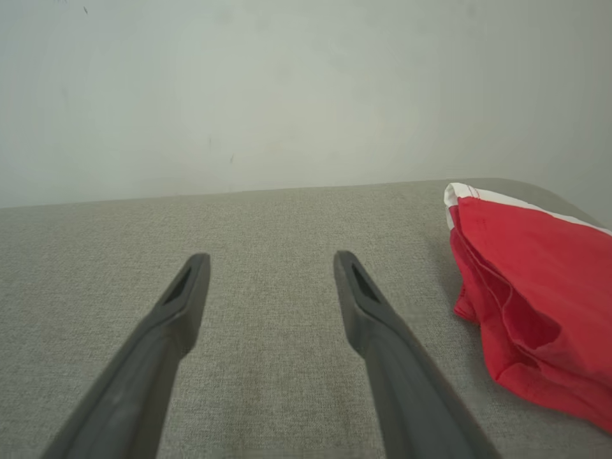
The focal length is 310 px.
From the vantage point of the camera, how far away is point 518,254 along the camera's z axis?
19.6 centimetres

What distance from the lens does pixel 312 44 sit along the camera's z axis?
0.476 m

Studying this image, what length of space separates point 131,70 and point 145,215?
281 millimetres

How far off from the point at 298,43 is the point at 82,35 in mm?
324

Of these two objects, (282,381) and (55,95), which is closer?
(282,381)

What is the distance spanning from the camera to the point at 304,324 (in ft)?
0.683

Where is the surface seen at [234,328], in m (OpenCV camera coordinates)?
(-0.049, 0.067, 0.205)

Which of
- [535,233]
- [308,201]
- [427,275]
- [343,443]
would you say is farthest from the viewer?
[308,201]

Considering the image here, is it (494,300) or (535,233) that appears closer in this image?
(494,300)

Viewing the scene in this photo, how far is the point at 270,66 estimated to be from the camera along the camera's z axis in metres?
0.488

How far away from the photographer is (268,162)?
0.558 meters

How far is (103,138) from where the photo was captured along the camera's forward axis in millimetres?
528

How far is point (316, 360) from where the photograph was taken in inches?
7.32

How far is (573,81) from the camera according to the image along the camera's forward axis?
1.661 ft

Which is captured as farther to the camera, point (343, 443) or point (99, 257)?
point (99, 257)

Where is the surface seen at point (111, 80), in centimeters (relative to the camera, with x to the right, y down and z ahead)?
(-30.8, -23.6, 48.7)

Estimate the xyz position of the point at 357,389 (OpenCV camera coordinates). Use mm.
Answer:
(29, 90, 171)

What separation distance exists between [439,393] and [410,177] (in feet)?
1.797

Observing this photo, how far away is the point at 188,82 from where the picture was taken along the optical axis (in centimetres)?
49.4

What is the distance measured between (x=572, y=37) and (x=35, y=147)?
34.54 inches

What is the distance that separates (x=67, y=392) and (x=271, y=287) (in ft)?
0.470

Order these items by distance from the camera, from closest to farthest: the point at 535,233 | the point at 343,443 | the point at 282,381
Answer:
the point at 343,443 < the point at 282,381 < the point at 535,233

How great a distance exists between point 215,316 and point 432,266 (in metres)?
0.175
